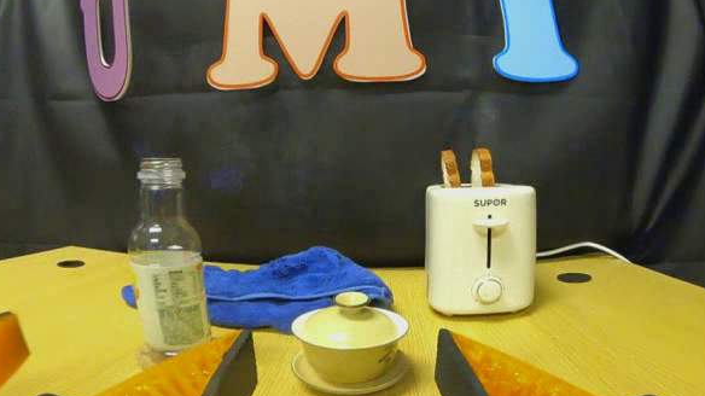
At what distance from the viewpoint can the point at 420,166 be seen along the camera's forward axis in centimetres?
64.4

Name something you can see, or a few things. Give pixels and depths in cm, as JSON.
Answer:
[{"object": "bottle", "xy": [167, 256], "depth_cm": 27.9}, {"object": "teacup", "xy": [351, 344], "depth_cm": 26.1}]

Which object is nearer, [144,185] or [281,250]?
[144,185]

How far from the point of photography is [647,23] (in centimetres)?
53.3

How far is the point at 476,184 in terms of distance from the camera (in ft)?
1.76

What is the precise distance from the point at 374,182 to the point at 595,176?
1.352 ft

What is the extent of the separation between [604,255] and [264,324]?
2.080ft

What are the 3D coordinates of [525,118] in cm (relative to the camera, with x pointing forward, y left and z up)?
(60.8, -30.4, 15.3)

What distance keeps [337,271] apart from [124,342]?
0.30 m

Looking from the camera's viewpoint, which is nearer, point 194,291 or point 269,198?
point 194,291

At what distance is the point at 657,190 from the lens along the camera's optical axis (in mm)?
580

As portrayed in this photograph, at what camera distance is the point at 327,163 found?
65.2cm

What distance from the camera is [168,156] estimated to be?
0.66 meters

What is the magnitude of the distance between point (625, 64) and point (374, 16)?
0.50 metres

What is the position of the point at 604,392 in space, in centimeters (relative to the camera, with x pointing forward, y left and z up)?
(22.0, -19.8, -18.2)

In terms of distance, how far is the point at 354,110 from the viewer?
2.055ft

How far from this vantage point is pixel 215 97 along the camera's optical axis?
0.62 m
